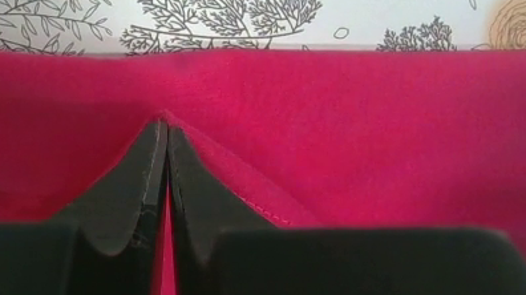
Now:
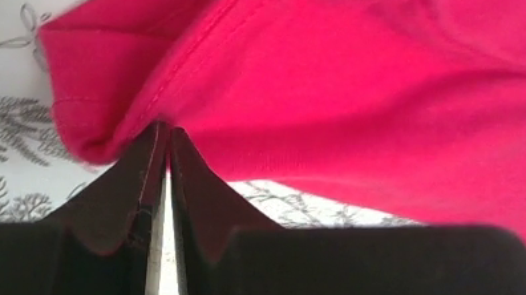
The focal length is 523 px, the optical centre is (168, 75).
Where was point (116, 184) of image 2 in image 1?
on the gripper
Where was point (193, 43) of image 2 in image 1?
out of view
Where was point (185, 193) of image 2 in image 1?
on the gripper
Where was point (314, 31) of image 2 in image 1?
out of view
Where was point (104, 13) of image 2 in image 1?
out of view
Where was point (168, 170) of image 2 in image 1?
on the gripper
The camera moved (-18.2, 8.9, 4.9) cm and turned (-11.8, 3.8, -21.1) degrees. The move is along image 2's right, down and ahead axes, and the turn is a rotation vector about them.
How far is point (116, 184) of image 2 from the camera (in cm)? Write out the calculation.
In image 1: it moves with the camera, so can't triangulate
Estimated depth ≈ 9.8 cm
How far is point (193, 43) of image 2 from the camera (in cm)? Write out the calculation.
In image 1: out of view, so can't triangulate
Estimated depth ≈ 13.5 cm
